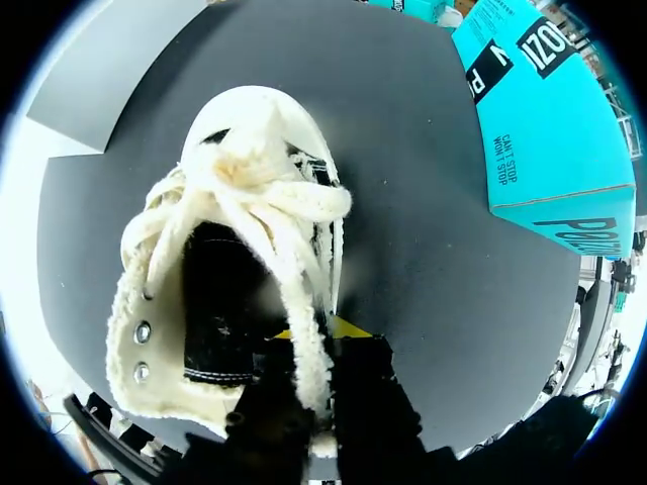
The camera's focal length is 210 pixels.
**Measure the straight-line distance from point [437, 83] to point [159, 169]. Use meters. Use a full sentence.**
The direct distance between point [437, 83] and point [159, 169] works out to 0.279 meters.

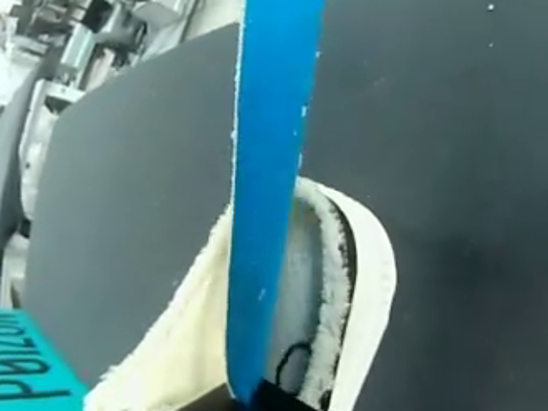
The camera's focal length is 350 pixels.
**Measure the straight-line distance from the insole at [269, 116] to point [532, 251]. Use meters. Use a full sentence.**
The direct distance between the insole at [269, 116] and point [532, 251] works out to 0.128 meters.

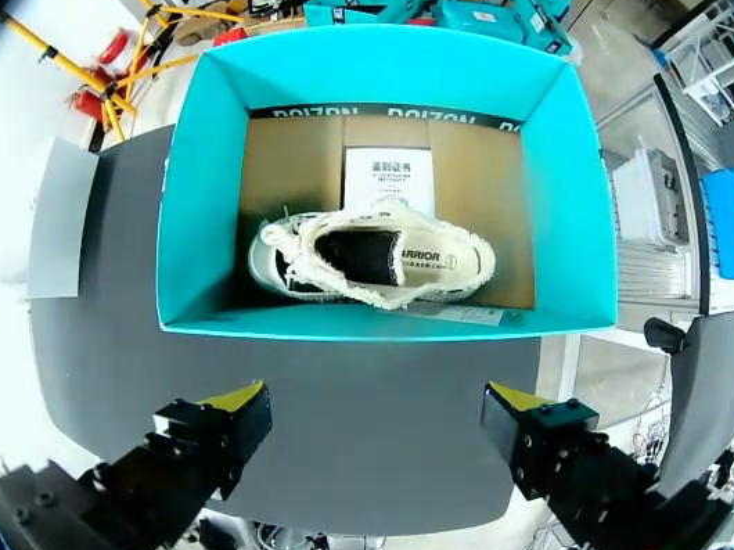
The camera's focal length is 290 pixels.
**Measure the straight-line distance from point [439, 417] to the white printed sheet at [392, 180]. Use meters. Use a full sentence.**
The direct distance between point [439, 417] and the white printed sheet at [392, 180] works out to 0.311 meters.

